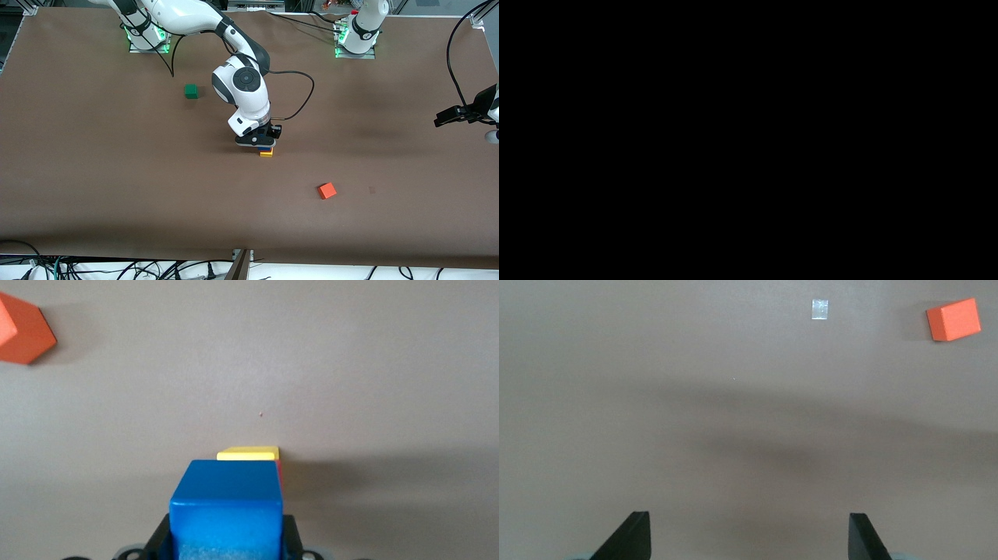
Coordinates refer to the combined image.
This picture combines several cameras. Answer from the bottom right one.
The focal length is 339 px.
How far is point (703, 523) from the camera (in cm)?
58.3
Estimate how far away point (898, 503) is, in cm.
57.0
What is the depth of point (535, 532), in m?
0.594
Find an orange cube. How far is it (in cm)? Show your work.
Location: (954, 321)
Edge pixels: (949, 302), (958, 339)
Span in the image = √((958 − 949)² + (339 − 302)²) = 38 px
Real span ≈ 5.3 cm
Depth = focal length × real span ÷ span in the image = 339 × 5.3 ÷ 38 = 47.3 cm
